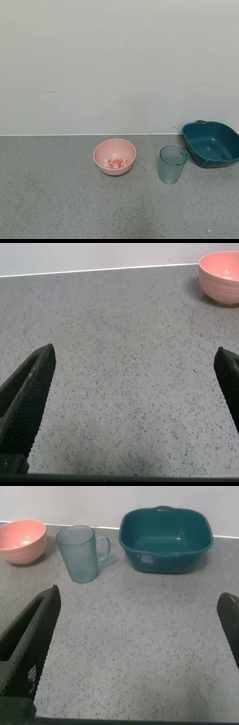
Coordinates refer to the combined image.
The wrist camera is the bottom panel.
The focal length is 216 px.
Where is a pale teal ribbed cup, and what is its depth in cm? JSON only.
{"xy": [79, 552], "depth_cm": 44.7}
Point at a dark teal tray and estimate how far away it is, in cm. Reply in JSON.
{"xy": [166, 537], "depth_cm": 60.5}
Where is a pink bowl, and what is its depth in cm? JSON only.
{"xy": [17, 540], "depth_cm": 59.9}
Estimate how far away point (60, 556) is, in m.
0.59
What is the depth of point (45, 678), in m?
0.36
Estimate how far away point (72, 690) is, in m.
0.34
